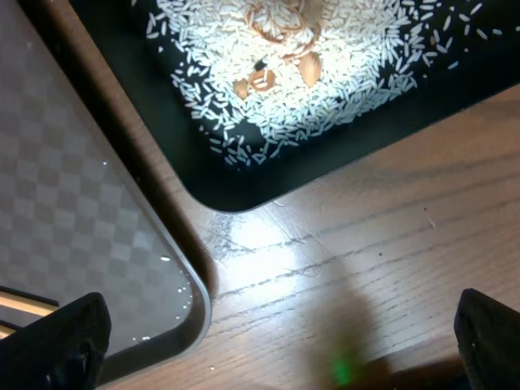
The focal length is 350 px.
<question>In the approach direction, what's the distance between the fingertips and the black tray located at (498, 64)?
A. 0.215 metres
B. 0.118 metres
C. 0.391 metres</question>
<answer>B</answer>
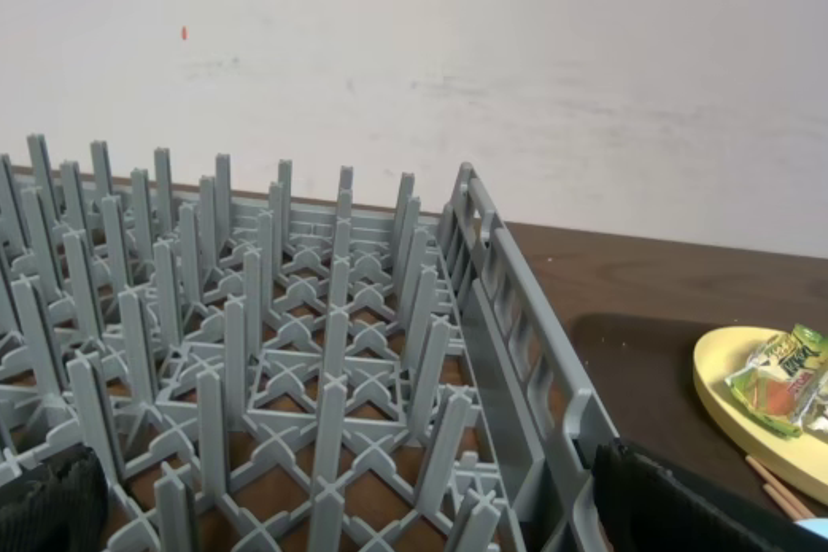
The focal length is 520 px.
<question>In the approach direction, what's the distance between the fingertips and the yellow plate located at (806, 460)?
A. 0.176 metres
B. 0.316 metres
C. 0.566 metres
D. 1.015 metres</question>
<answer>A</answer>
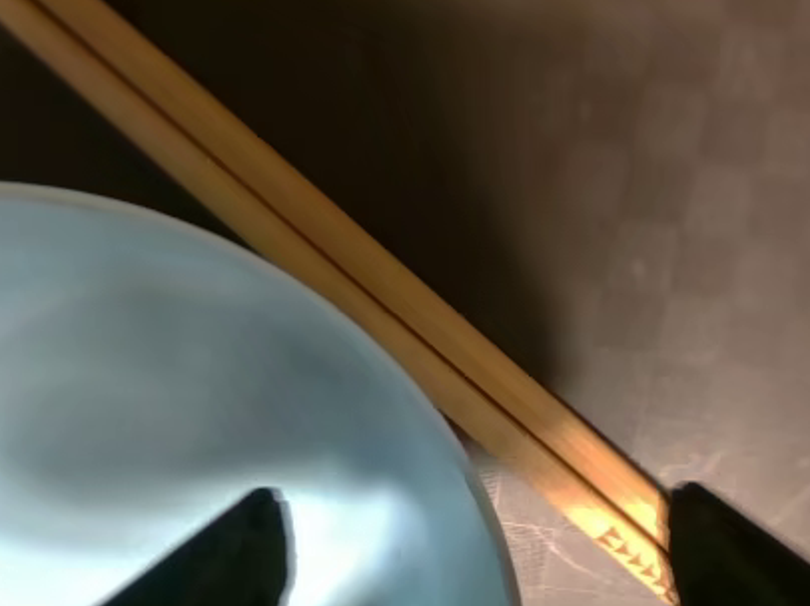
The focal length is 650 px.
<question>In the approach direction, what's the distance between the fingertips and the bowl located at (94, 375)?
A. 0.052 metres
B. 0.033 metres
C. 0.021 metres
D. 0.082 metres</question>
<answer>C</answer>
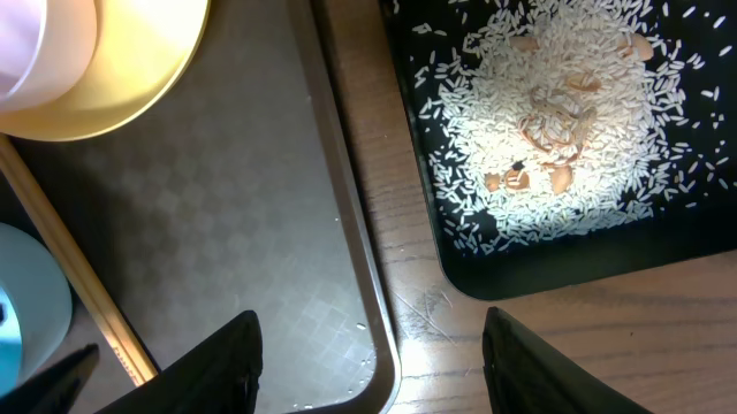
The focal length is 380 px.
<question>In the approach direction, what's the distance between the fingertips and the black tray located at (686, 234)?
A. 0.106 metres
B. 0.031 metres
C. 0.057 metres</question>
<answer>A</answer>
